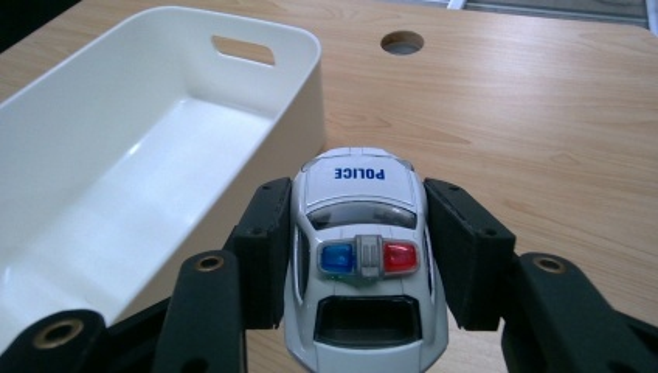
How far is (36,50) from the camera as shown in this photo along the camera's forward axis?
478 millimetres

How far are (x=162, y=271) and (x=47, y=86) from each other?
0.215m

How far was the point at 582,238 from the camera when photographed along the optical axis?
0.771 feet

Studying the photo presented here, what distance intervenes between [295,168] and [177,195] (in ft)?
0.371

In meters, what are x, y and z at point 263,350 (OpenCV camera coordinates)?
(-0.042, 0.106, 0.216)

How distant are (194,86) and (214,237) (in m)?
0.236

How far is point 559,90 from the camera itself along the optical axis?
1.047 feet

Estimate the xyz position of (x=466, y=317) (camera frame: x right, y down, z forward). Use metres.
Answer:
(0.032, 0.030, 0.077)

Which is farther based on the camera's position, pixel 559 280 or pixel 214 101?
pixel 214 101

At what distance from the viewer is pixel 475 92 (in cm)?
33.0

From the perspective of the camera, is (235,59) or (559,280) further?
(235,59)

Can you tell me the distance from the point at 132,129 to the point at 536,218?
0.365 meters

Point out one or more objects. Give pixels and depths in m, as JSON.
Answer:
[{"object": "white toy police car", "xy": [360, 257], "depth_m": 0.076}, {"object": "bin", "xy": [300, 47], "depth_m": 0.265}]

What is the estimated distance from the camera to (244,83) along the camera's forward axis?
33.0 cm

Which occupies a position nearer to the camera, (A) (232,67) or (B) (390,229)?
(B) (390,229)

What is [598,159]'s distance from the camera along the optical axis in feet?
0.887

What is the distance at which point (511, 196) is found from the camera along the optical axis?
0.852ft

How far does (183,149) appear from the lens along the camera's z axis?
1.071ft
